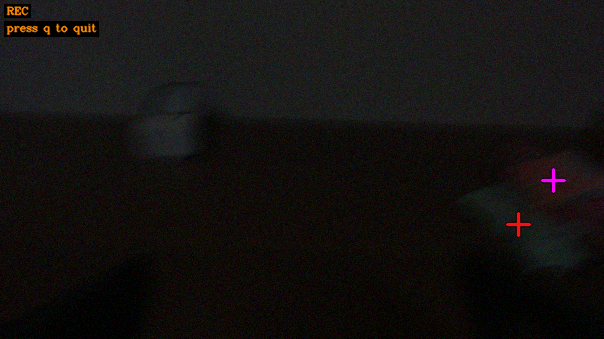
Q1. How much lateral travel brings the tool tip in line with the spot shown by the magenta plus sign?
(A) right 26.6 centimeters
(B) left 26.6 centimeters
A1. A

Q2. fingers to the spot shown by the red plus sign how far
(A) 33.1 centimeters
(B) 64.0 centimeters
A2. A

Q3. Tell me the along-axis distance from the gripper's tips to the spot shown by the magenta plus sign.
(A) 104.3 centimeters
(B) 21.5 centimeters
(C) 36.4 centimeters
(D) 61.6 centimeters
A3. B

